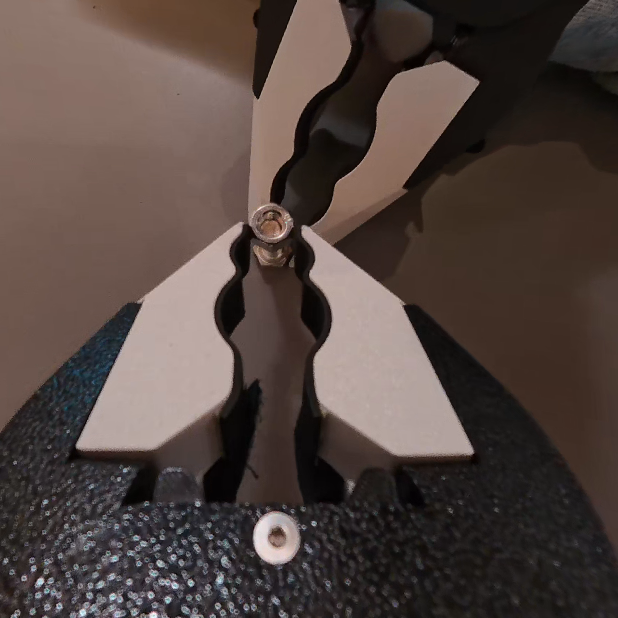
[request] What's the depth of the spot at pixel column 359, row 245 in this frame, in centimeters? Return JSON.
[reply] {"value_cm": 19.2}
[request] How far back from the lens is the spot at pixel column 297, row 316, in centimeters? Return JSON.
[reply] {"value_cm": 18.7}
[request] Which is closest to the camera between the spot at pixel column 414, row 358 and the spot at pixel column 302, row 449? Return JSON.
[reply] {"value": "spot at pixel column 414, row 358"}
[request] is the spot at pixel column 210, row 59 further away than 10 centimetres from cam
Return JSON.
[reply] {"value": true}
[request] Looking at this photo, what's the depth of the spot at pixel column 617, row 545, in centimeters? Return JSON.
[reply] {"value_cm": 18.8}
